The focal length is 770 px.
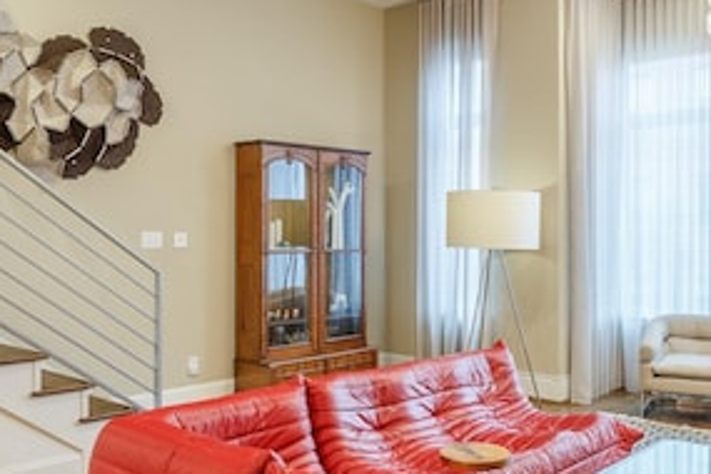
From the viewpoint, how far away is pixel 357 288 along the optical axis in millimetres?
6452

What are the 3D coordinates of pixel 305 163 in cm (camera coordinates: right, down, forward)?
(-38, -57, 603)

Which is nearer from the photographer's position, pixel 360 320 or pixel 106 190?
pixel 106 190

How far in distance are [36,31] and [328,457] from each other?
332 cm

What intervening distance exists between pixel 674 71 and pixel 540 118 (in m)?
1.17

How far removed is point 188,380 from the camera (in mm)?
5706

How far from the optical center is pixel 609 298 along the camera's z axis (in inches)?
244

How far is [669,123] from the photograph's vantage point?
6.02m

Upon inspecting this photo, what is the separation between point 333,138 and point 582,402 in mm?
3023

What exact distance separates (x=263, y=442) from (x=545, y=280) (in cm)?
345

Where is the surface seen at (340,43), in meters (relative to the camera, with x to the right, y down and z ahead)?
(-0.12, -1.70, 6.82)

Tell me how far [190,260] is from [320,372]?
131 cm

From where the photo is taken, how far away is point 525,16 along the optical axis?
19.9ft

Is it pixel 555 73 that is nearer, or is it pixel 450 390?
pixel 450 390

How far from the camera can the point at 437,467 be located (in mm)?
3211

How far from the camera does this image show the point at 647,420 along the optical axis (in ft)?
17.3

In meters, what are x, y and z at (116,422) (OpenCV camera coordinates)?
(-0.83, 0.65, 2.74)

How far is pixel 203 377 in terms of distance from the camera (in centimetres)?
580

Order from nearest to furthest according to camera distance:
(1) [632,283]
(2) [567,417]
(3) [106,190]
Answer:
1. (2) [567,417]
2. (3) [106,190]
3. (1) [632,283]

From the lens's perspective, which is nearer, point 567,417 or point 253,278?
point 567,417

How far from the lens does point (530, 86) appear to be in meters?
6.02

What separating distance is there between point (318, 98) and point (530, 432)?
3.77 meters

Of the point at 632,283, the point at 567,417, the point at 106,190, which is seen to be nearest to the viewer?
the point at 567,417
